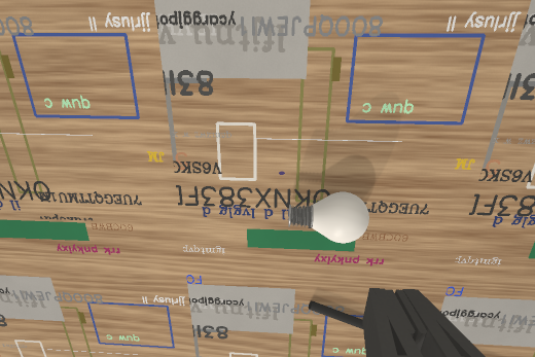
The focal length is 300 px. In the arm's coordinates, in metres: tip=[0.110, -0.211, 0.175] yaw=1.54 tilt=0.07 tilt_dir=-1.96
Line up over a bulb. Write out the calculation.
Bulb: at (333, 217)
Spot straight below the gripper: (337, 183)
Offset right in the image ≈ -0.005 m
Offset up in the image ≈ -0.010 m
Image right, in the arm's axes = (cos(yaw), sin(yaw)) = (cos(1.54), sin(1.54)) = (0.031, 1.000)
Image up, in the arm's axes = (-sin(yaw), cos(yaw)) = (-1.000, 0.031)
Move = offset right × image right + offset up × image up = -0.005 × (0.031, 1.000) + (-0.010) × (-1.000, 0.031) = (0.010, -0.005) m
Target = tip + move = (0.110, -0.211) + (0.010, -0.005) = (0.120, -0.216) m
Distance to move = √(0.010² + (-0.005)²) = 0.011 m
Lined up before the move (within 0.02 m)? 0.011 < 0.02, so yes
